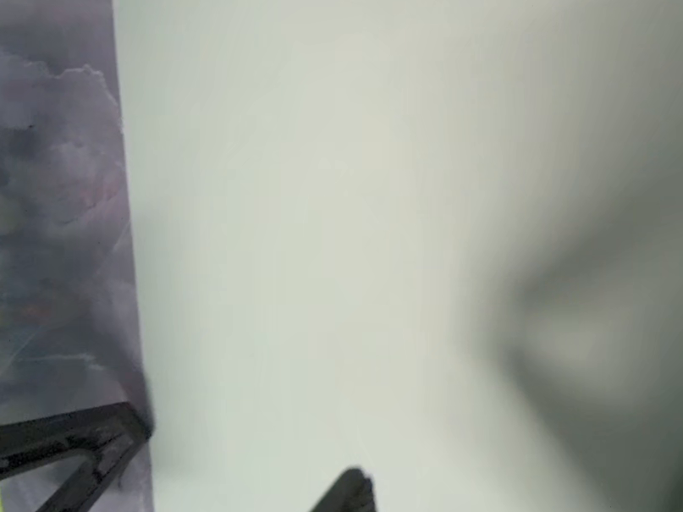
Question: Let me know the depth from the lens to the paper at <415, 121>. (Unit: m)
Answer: 0.122 meters.

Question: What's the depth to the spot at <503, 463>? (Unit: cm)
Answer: 11.9 centimeters.

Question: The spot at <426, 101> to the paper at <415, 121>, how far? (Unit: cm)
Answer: 0.5 centimeters.

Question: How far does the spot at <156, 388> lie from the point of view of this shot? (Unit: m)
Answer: 0.222 meters.

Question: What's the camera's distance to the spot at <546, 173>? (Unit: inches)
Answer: 4.0 inches.

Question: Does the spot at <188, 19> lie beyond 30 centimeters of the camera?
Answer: No.

